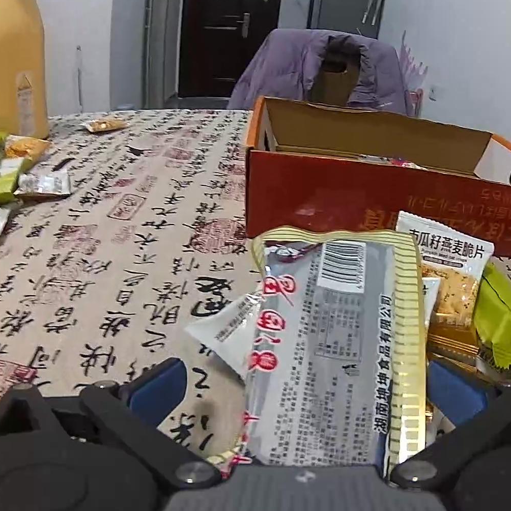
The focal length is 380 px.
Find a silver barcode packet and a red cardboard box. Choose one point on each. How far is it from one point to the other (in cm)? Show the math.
Silver barcode packet: at (320, 364), depth ≈ 13.9 cm
Red cardboard box: at (309, 180), depth ≈ 26.0 cm
Gap across the image ≈ 9.7 cm
Depth gap = 26.0 - 13.9 = 12.1 cm
Total distance = √(gap across the image² + depth gap²) = √(9.7² + 12.1²) = 15.5 cm
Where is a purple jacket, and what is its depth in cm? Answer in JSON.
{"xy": [283, 69], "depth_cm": 108.9}
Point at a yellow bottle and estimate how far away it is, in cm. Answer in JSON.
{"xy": [6, 90], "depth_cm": 36.0}
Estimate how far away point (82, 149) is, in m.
0.431
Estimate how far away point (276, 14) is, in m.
3.851
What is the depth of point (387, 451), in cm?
11.6
